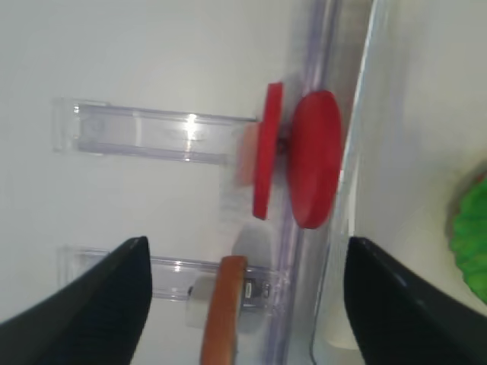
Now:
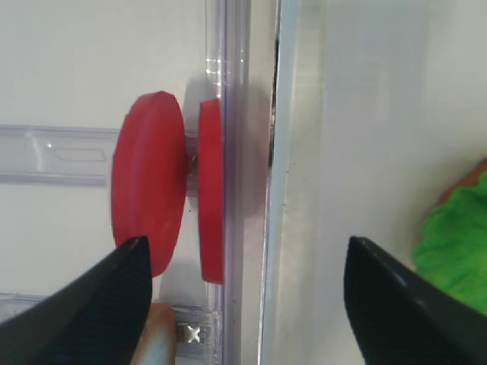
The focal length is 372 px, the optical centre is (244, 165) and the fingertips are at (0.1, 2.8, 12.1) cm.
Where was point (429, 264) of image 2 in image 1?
[463, 231]
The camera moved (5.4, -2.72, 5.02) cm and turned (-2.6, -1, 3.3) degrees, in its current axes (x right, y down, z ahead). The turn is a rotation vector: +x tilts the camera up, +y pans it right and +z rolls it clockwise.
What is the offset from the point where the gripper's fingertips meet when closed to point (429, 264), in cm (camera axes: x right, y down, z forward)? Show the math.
Same point in image 1: (463, 231)
Lens distortion: small
Without the rotation = (463, 231) rotated by (2.6, 1, -3.3) degrees = (473, 201)
Disparity in y = 201 - 264 = -63 px
Pixels from centre = 201 - 165 = 36 px
Depth = (focal length * move down - pixels from centre * move ahead) / disparity = (372 * (-2.72) - 36 * 5.02) / (-63) = (-1011.84 - 180.72) / (-63) = -1192.56 / (-63) = 18.9 cm
Right of the camera = (x - centre x) * depth / focal length = (429 - 244) * 18.9 / 372 = 9.4 cm
Down from the camera = (y - centre y) * depth / focal length = (264 - 165) * 18.9 / 372 = 5.0 cm
From the fingertips = (right, down, depth) - fingertips = (9.4, 5.0, 18.9) - (0.1, 2.8, 12.1) = (9.3, 2.2, 6.8) cm
Between the fingers? no
